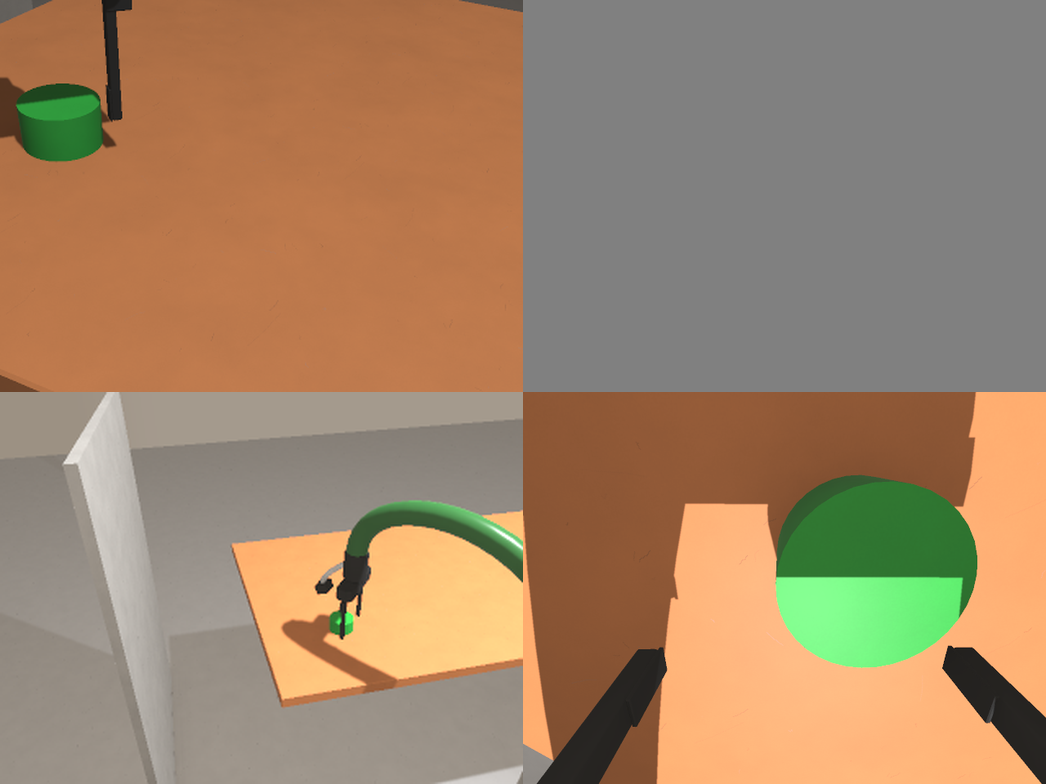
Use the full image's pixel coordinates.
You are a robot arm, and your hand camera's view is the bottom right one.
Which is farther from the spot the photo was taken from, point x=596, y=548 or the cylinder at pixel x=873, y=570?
It would be point x=596, y=548.
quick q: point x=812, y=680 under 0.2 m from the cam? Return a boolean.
true
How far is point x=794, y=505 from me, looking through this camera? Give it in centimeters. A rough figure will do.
About 12 cm from the camera.
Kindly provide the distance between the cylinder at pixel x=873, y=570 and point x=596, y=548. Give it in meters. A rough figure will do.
roughly 0.11 m
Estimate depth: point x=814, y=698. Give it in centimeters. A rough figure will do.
It's 16 cm away.
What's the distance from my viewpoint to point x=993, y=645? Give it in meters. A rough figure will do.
I'd estimate 0.15 m.
